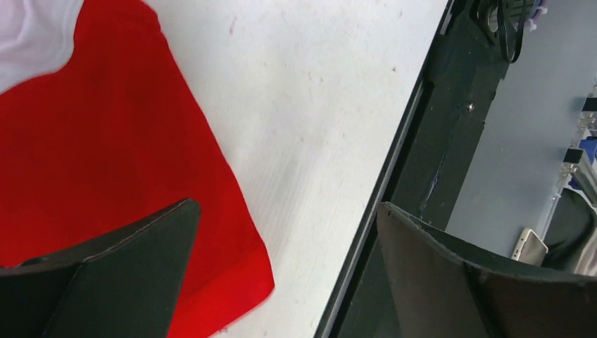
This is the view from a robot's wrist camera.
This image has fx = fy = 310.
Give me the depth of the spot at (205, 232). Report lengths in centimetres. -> 20.8 cm.
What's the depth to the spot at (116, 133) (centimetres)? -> 16.8 cm.
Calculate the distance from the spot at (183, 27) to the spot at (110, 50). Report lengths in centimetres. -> 4.5 cm.
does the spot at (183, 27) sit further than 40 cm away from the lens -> No.
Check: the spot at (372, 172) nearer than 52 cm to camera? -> Yes.
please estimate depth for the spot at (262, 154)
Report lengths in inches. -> 9.2 in.
